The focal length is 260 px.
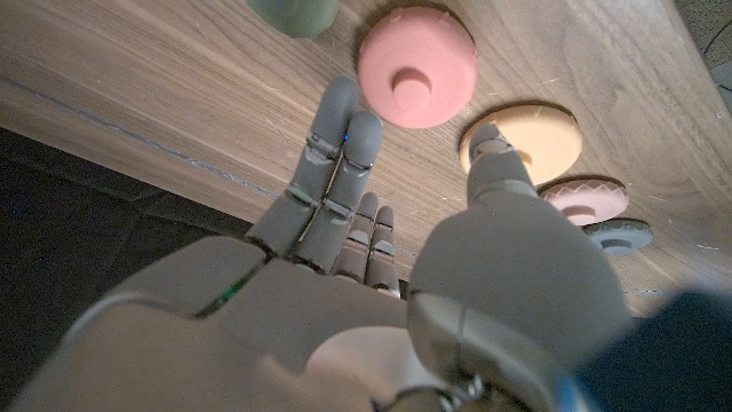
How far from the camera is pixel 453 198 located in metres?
0.337

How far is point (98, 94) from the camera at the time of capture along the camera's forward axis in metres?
0.313

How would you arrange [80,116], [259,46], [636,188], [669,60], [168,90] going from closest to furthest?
[669,60] → [259,46] → [636,188] → [168,90] → [80,116]

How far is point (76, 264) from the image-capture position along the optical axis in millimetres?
499

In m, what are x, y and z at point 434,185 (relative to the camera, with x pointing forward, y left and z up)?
(0.320, -0.080, 0.034)

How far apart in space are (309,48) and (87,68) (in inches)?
10.72

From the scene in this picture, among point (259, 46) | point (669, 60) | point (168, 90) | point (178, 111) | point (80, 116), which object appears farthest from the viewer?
point (80, 116)

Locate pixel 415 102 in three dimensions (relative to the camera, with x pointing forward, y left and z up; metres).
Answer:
(0.181, -0.032, 0.074)

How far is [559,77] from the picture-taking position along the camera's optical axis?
0.558 ft

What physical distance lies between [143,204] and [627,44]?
2.582 feet

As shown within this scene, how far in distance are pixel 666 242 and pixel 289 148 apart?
475 millimetres

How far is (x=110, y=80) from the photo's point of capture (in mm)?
284

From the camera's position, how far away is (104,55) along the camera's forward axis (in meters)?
0.252

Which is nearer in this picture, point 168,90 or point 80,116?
point 168,90

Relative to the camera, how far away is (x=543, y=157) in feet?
0.696

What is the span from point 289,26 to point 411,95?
0.284 feet

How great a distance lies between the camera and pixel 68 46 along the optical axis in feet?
0.828

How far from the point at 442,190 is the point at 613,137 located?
0.162 meters

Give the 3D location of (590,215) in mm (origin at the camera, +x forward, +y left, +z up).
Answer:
(256, -221, -1)

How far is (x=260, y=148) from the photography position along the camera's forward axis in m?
0.337

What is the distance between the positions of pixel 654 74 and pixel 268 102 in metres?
0.296

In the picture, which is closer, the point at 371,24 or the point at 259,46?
the point at 371,24

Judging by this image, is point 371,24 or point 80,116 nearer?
point 371,24
